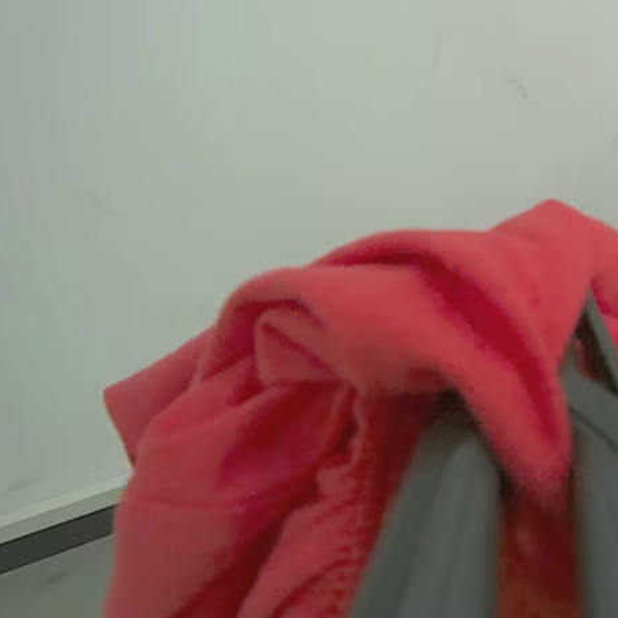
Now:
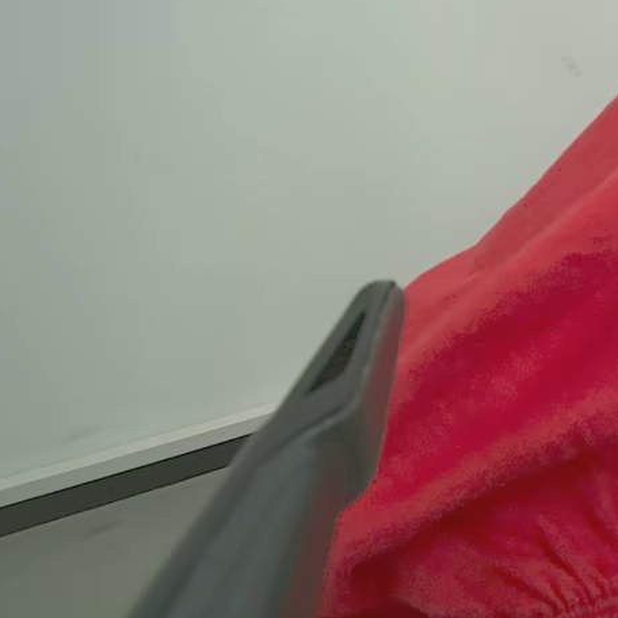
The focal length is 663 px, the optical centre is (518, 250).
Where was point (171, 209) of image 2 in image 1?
[104, 246]
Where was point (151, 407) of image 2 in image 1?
[95, 451]
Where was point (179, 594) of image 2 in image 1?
on the gripper
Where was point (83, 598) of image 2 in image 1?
out of view
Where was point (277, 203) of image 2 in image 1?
[217, 235]
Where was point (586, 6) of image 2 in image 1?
[526, 21]
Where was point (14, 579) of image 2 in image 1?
out of view
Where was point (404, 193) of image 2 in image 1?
[350, 217]
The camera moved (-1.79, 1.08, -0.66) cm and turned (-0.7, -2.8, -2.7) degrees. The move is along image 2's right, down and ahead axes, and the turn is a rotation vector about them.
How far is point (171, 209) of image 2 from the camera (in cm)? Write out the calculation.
Match in image 1: (104, 246)
Lens distortion: too large to triangulate
Depth by eye ≈ 59.6 cm
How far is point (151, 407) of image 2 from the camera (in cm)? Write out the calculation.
Match in image 1: (95, 451)
Lens distortion: too large to triangulate
Depth by eye ≈ 67.1 cm
